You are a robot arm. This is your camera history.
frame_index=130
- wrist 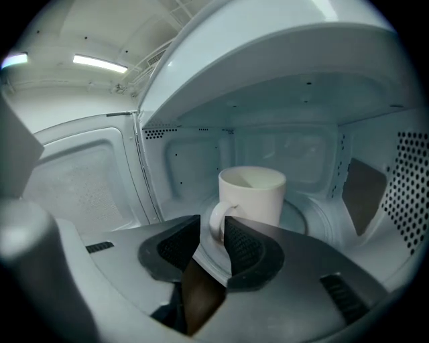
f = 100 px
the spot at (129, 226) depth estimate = 14.3 centimetres
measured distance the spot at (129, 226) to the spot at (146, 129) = 18.0 centimetres
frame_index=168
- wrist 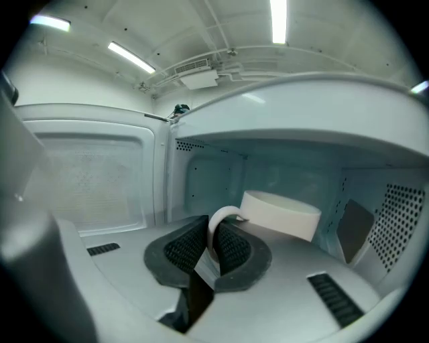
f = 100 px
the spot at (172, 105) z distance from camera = 293.8 centimetres
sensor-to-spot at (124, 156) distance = 11.6 centimetres
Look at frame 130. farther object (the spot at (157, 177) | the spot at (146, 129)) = the spot at (157, 177)
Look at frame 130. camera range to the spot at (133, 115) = 12.5 centimetres
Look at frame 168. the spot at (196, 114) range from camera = 11.0 centimetres
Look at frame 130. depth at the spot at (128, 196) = 13.9 centimetres
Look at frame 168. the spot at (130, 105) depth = 249.1 centimetres
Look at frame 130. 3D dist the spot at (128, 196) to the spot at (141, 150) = 8.1 centimetres
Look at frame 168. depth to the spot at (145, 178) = 14.3 centimetres
